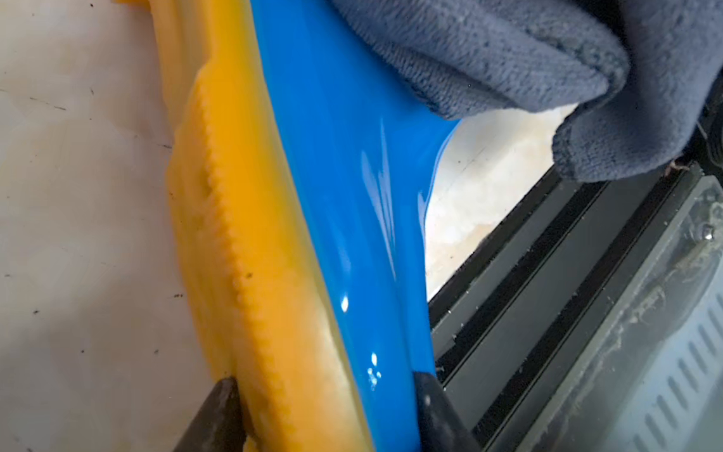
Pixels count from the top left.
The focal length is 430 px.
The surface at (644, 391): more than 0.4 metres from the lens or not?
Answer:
no
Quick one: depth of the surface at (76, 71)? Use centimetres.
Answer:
The camera is 12.0 centimetres from the surface at (76, 71).
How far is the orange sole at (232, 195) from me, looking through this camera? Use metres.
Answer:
0.067 metres, roughly.
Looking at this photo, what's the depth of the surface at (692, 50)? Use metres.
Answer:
0.086 metres.
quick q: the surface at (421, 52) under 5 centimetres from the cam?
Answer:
no
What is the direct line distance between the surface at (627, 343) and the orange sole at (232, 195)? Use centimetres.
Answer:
Around 21.5 centimetres.
